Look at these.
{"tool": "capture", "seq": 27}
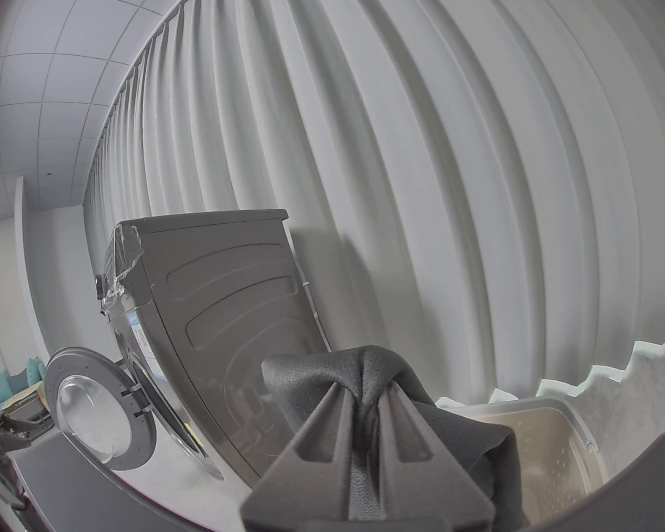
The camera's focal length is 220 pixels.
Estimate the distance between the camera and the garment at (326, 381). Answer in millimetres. 88
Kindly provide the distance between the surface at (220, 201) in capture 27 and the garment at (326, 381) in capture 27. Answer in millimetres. 1016
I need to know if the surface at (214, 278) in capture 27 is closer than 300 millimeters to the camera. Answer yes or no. no
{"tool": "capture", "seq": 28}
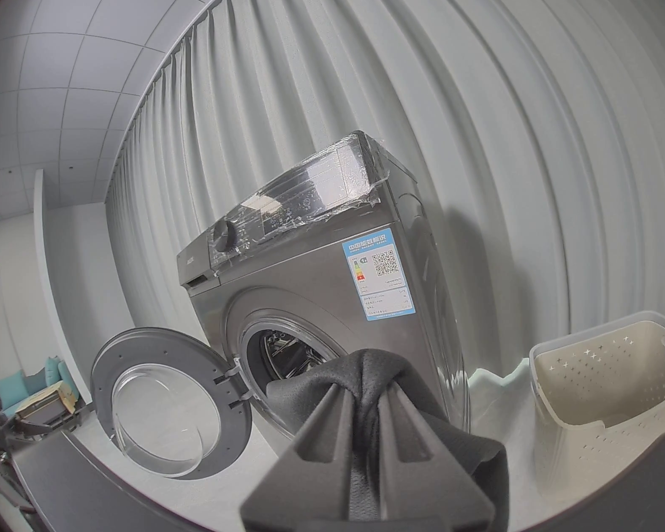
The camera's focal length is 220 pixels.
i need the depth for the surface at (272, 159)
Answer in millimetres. 994
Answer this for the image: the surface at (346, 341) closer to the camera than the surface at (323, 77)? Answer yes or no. yes
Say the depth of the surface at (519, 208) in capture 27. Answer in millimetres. 452
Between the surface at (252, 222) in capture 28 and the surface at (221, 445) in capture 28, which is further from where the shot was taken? surface at (221, 445) in capture 28
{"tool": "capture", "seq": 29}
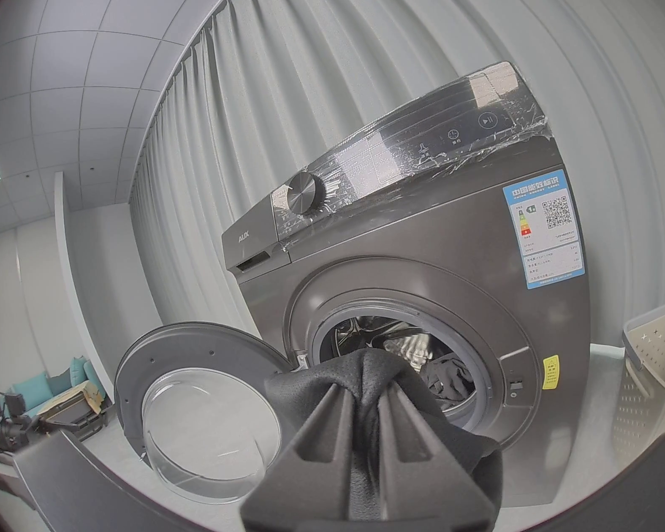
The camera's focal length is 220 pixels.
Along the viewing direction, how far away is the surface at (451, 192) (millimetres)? 201
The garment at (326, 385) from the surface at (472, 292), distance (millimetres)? 212
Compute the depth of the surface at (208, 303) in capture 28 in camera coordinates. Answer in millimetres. 519
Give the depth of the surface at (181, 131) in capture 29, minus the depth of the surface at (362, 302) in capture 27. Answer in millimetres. 764
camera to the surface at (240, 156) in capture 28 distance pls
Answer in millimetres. 1073
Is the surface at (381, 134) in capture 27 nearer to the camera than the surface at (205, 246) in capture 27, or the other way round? surface at (205, 246) in capture 27
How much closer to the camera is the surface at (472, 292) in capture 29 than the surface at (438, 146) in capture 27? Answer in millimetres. 302
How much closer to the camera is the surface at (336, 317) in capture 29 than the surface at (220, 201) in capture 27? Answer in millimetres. 561
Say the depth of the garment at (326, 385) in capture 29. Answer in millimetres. 86
